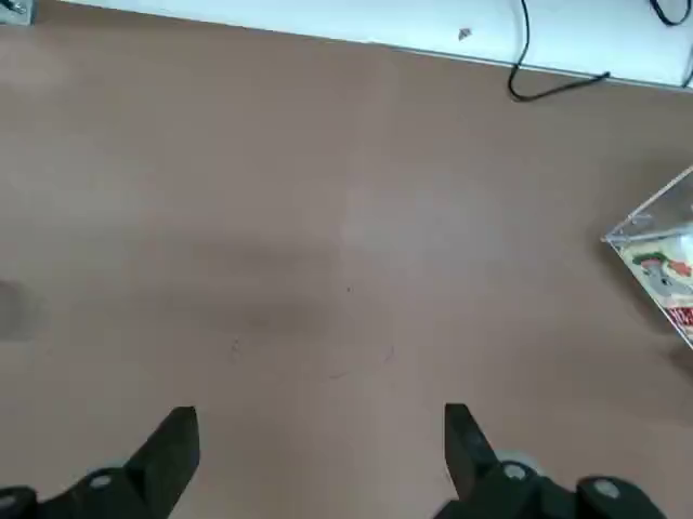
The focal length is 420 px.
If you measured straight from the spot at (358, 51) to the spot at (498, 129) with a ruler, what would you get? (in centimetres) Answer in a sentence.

It comes to 20 cm.

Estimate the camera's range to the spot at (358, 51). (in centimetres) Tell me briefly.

51 cm or so.

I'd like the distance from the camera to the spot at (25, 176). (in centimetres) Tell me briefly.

Depth: 52 cm.

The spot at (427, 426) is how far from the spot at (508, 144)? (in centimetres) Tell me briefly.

Estimated: 37 cm.

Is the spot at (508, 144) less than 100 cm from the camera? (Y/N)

Y

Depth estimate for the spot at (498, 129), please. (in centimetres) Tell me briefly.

Looks like 52 cm.

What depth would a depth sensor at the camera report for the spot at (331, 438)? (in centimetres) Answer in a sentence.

It's about 54 cm away.

